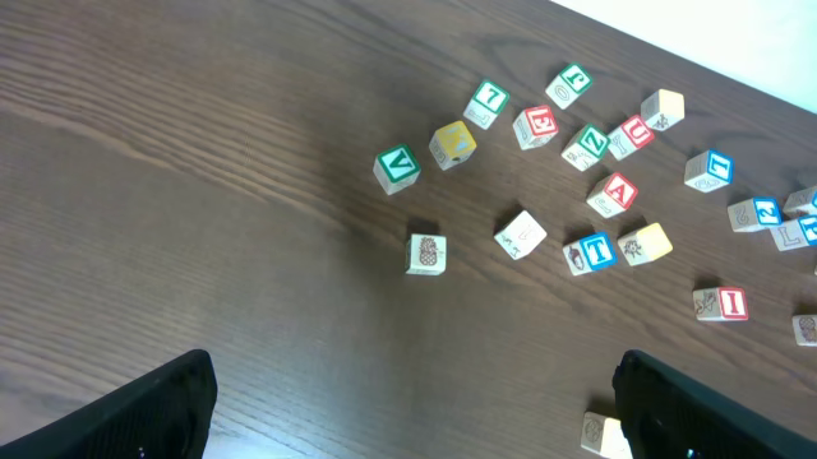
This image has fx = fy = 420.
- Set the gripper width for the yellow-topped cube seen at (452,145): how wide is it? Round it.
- around 4 cm
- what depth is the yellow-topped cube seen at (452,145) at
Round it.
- around 38 cm
